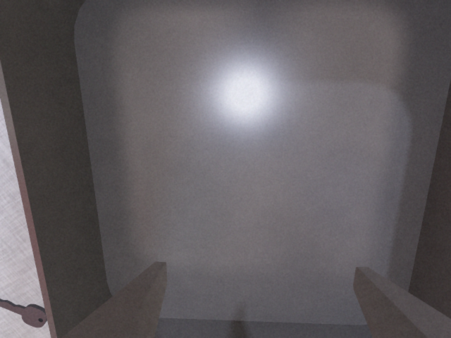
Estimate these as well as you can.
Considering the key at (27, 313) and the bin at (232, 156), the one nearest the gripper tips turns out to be the bin.
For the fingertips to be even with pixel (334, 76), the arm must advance 10.8 cm.
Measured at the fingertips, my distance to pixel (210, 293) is 14.9 cm.
